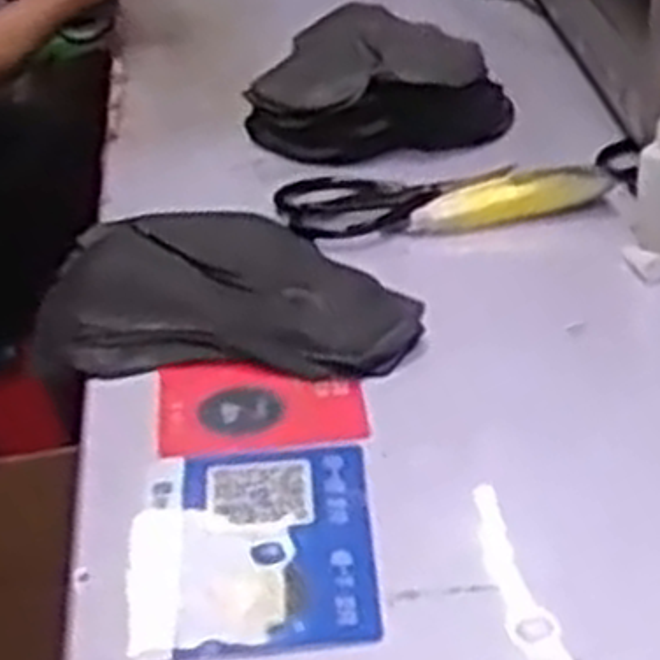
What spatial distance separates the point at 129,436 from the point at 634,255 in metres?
0.370

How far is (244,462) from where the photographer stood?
791mm

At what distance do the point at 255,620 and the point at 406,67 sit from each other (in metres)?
0.593

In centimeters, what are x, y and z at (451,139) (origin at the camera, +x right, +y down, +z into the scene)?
(10.1, -15.8, 114.6)

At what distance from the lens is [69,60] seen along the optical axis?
2.187 meters

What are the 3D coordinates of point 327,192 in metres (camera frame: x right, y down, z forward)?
(-0.001, -0.105, 1.065)

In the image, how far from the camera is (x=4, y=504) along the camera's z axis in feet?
4.191

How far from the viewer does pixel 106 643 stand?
69.5cm

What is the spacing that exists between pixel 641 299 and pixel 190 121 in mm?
474

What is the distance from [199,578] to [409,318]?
0.244 meters

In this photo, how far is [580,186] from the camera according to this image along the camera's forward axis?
1018mm

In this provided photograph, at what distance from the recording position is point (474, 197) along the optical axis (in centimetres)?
102.3

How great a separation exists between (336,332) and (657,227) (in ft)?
0.917

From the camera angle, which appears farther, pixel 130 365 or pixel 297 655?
pixel 130 365

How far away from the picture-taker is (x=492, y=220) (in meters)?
1.021

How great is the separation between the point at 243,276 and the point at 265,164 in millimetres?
220

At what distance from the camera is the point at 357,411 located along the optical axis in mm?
827

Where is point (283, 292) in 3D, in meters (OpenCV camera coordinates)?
(-0.029, -0.025, 0.913)

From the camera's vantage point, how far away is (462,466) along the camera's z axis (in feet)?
2.578
